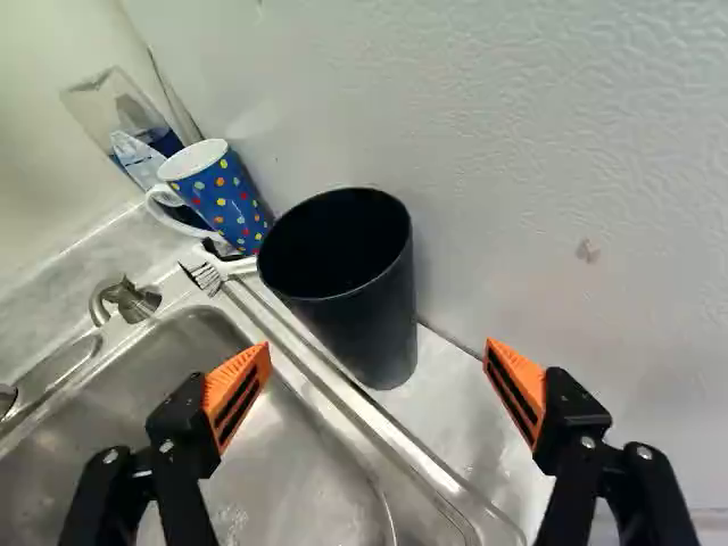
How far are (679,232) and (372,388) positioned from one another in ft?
0.759

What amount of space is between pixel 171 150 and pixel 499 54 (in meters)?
0.415

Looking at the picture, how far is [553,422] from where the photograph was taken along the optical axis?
0.347ft

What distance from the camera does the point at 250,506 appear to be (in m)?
0.230

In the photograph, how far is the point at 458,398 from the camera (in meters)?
0.244

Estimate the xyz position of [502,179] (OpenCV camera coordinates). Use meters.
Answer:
(0.060, -0.050, 0.128)

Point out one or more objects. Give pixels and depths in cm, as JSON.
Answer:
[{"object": "blue dotted mug", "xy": [222, 196], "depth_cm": 33.4}, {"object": "upright black cup", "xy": [381, 325], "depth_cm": 15.9}, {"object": "brush", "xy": [216, 270], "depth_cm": 36.6}]

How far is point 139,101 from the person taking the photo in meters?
0.340

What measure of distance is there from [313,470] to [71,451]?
0.366 metres

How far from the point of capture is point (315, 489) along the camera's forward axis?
22.8 cm

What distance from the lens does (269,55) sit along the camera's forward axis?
7.12 inches

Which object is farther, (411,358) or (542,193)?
(411,358)

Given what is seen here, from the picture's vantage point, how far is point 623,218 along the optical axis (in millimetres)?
107

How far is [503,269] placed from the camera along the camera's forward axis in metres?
0.166

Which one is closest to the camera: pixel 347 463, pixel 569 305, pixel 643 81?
pixel 643 81

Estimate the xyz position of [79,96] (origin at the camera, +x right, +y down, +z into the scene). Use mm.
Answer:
(-364, -232, 316)

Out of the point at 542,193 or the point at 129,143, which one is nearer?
the point at 542,193

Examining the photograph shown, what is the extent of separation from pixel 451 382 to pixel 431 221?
0.511 feet
